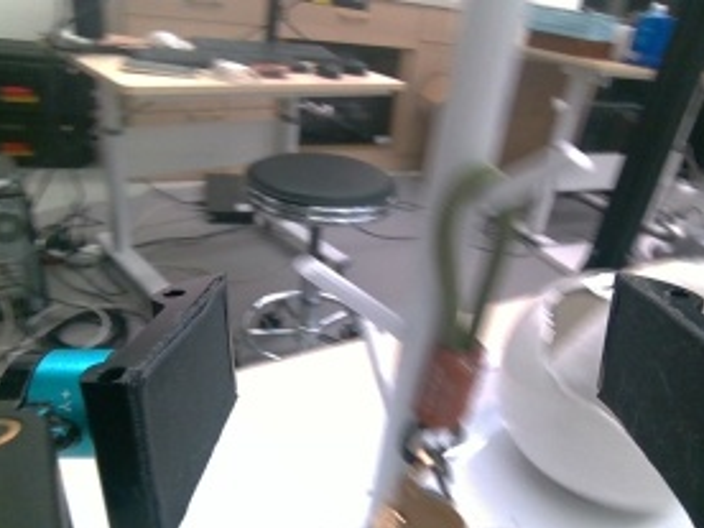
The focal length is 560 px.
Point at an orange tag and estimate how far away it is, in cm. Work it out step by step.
Position in the image: (450, 376)
Edge pixels: (424, 377), (470, 391)
Size in the image = sqrt((470 - 424)^2 + (391 - 377)^2) = 48 px
Actual size: about 1.8 cm
Depth = focal length * actual size / size in the image = 560 * 1.8 / 48 = 21.0 cm
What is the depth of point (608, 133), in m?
2.368
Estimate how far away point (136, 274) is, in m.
1.563
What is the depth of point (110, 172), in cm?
153.8
